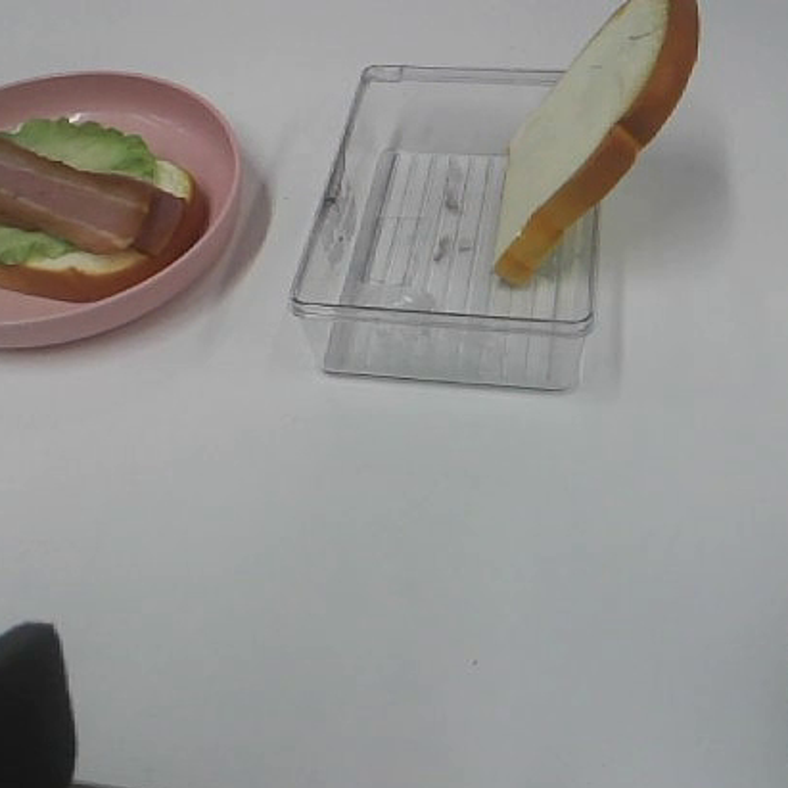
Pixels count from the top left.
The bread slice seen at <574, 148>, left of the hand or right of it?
right
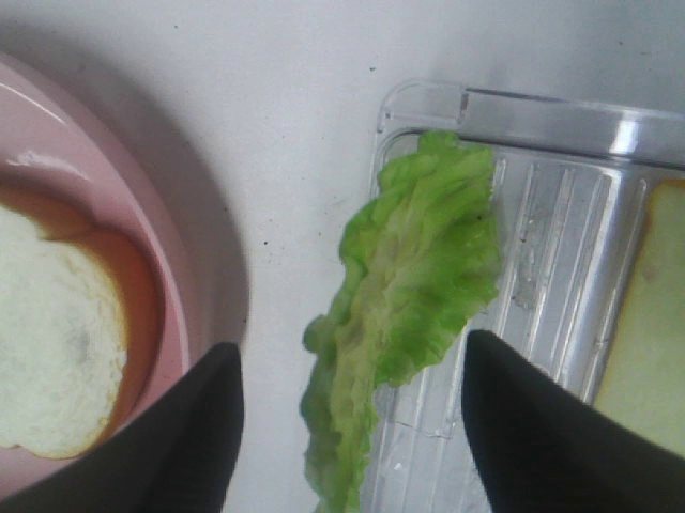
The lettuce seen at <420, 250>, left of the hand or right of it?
right
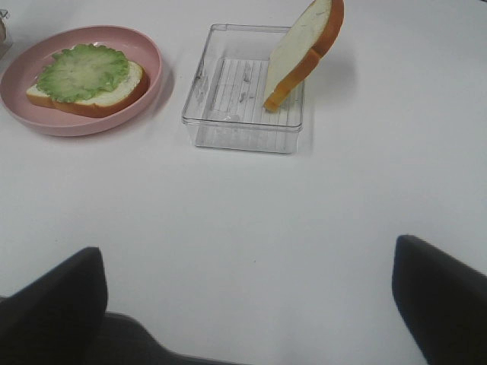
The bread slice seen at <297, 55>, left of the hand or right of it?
right
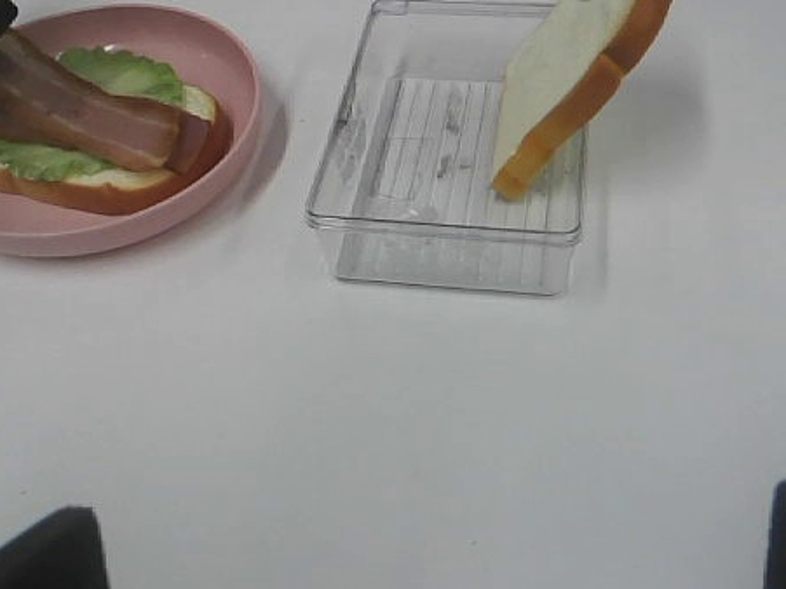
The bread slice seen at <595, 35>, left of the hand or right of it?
right
